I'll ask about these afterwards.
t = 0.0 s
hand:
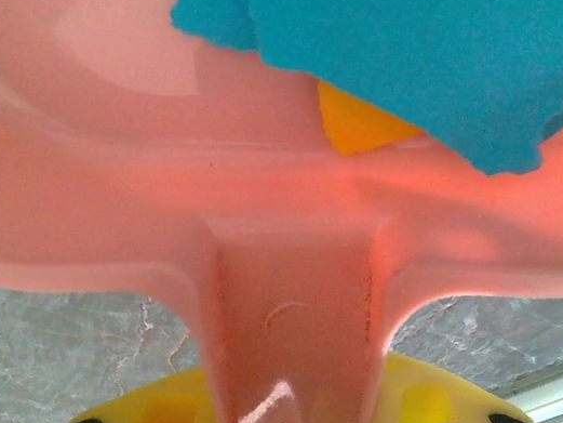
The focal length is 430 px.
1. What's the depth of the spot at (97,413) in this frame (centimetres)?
The spot at (97,413) is at a depth of 6.9 centimeters.
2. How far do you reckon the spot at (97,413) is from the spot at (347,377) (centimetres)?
The real-world distance between the spot at (97,413) and the spot at (347,377) is approximately 4.1 centimeters.
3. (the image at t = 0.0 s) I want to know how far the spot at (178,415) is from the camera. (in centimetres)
Seen from the camera, the spot at (178,415) lies at a depth of 7.3 centimeters.
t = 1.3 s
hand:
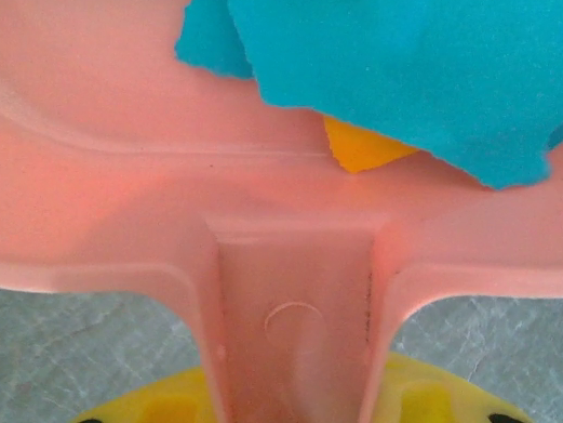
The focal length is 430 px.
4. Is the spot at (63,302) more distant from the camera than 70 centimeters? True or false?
false
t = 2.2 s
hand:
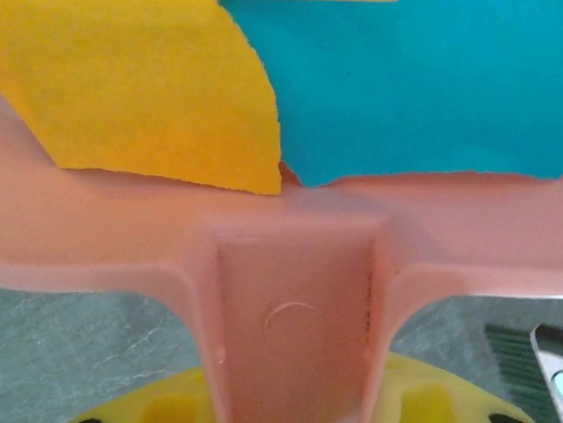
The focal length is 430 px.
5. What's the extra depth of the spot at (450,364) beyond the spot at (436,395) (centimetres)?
The extra depth of the spot at (450,364) over the spot at (436,395) is 37.1 centimeters.
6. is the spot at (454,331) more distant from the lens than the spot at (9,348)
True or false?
true
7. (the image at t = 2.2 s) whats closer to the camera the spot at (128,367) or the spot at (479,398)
The spot at (128,367) and the spot at (479,398) differ in depth, and the closer of them is the spot at (479,398).
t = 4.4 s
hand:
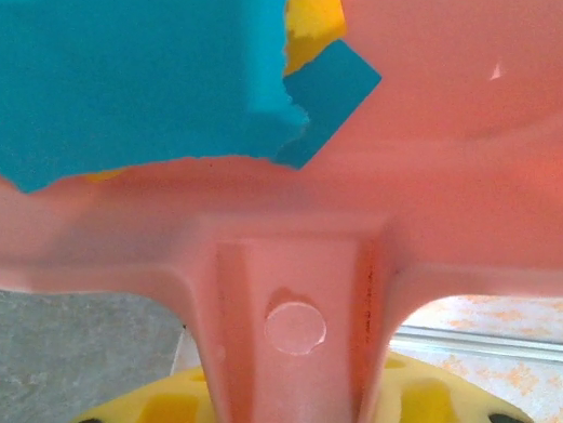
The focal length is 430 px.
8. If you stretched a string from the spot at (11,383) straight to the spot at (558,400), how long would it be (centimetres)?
Between the spot at (11,383) and the spot at (558,400), the distance is 85.8 centimeters.
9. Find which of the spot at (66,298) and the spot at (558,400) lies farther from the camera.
Depth comparison of the spot at (66,298) and the spot at (558,400): the farther is the spot at (558,400).
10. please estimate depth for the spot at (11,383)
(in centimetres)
By my estimate, the spot at (11,383) is 44.8 centimeters from the camera.
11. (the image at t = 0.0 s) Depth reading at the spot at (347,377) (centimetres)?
The spot at (347,377) is at a depth of 7.1 centimeters.
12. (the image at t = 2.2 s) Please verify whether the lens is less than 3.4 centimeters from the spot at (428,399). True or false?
false
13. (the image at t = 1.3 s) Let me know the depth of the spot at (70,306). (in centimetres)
The range from the camera to the spot at (70,306) is 31.2 centimeters.
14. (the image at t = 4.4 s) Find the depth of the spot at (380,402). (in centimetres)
The range from the camera to the spot at (380,402) is 6.9 centimeters.
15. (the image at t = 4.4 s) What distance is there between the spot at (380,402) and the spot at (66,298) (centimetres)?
A string stretched from the spot at (380,402) to the spot at (66,298) would measure 53.6 centimeters.
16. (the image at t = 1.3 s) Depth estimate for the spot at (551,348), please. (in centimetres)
The z-distance from the camera to the spot at (551,348) is 33.8 centimeters.
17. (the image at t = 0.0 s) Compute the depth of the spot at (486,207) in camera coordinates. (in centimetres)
The spot at (486,207) has a depth from the camera of 6.5 centimeters.
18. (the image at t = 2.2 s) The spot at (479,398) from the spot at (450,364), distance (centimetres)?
The direct distance between the spot at (479,398) and the spot at (450,364) works out to 42.2 centimeters.
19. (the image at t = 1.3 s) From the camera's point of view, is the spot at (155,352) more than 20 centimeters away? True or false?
true
